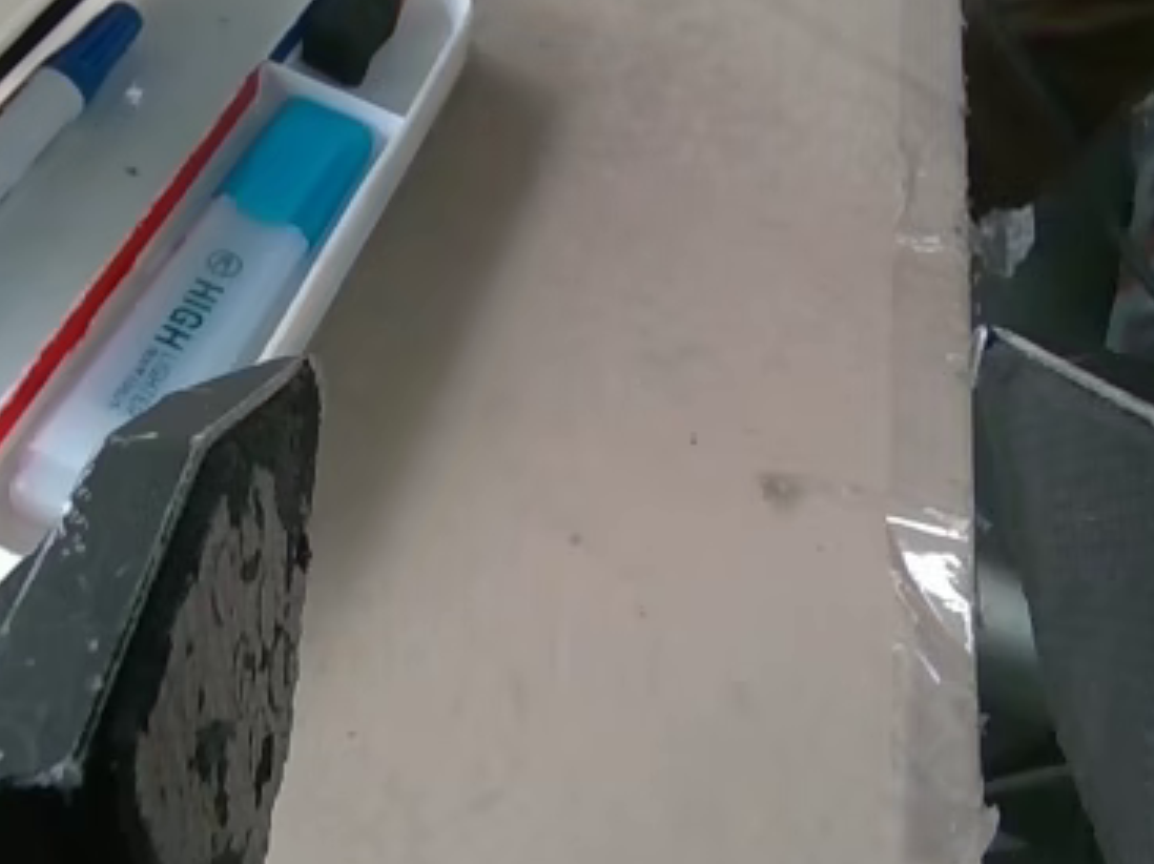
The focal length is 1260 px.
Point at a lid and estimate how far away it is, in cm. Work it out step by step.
Pixel: (304, 162)
Edge pixels: (257, 140), (349, 197)
Size in pixels = sqrt((349 - 257)**2 + (197 - 140)**2) = 108 px
Real size ~ 2.4 cm
Distance = focal length * real size / size in pixels = 1260 * 2.4 / 108 = 28.0 cm
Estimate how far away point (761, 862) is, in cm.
20.7
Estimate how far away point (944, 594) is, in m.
0.258
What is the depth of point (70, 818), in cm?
5.8
